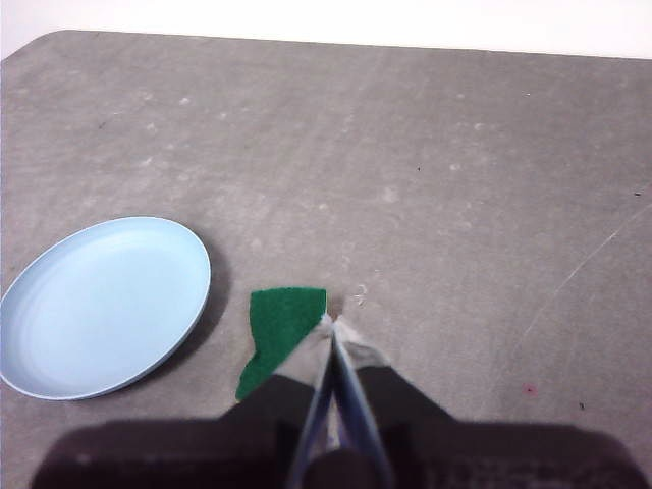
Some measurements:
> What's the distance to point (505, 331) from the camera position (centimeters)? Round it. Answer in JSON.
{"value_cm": 39}
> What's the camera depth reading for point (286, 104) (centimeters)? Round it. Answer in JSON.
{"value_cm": 66}
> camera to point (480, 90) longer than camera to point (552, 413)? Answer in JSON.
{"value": true}
